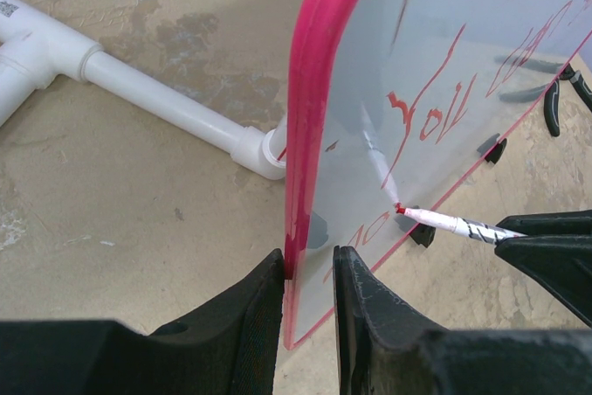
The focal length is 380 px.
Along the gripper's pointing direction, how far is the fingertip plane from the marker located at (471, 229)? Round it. 0.04 metres.
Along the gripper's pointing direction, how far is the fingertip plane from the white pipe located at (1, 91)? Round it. 0.14 metres.
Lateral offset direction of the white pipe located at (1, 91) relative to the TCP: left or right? Left.
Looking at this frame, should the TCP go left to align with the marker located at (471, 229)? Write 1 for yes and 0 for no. 0
